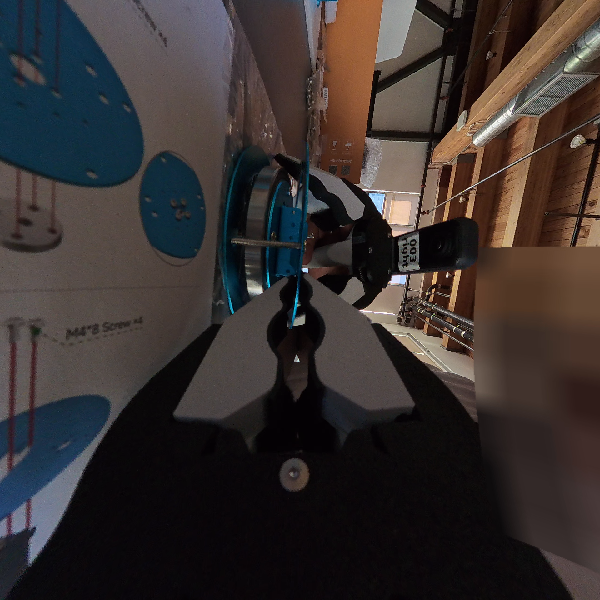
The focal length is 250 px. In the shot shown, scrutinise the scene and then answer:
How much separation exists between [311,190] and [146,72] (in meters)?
0.172

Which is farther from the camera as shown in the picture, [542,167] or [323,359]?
[542,167]

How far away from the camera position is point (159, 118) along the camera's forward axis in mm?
72

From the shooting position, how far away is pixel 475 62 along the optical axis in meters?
4.855

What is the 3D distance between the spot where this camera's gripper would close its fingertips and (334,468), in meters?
0.113

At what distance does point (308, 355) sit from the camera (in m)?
0.447

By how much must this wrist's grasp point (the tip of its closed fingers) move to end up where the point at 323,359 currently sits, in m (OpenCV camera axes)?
(0.007, 0.034, -0.072)

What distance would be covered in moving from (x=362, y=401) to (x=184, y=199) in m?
0.088

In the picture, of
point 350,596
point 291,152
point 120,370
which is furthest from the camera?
point 291,152

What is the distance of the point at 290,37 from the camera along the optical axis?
0.201 meters

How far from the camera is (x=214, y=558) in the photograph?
4.0 centimetres

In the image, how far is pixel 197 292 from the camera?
105 mm

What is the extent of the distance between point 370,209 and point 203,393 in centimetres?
24.8

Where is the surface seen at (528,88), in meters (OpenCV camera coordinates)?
(2.583, -2.396, 2.848)

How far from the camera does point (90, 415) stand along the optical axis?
0.201ft

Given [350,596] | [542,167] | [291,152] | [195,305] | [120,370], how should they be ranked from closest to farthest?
[350,596]
[120,370]
[195,305]
[291,152]
[542,167]

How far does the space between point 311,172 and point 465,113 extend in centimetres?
583.8

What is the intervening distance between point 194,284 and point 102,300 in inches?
1.62

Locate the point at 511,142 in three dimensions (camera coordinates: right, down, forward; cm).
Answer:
(341.9, -254.0, 407.2)

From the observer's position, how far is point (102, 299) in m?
0.061

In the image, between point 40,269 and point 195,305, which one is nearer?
point 40,269

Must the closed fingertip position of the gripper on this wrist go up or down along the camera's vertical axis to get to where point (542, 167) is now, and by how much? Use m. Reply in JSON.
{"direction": "up", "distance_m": 1.656}

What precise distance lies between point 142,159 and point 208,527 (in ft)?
0.281

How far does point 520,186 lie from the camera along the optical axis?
10.996 ft

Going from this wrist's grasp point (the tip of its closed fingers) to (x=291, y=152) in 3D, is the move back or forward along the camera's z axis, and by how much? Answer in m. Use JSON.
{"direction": "forward", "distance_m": 0.100}

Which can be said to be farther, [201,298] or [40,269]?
[201,298]

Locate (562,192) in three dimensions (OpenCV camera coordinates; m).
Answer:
(3.180, -1.310, 3.055)
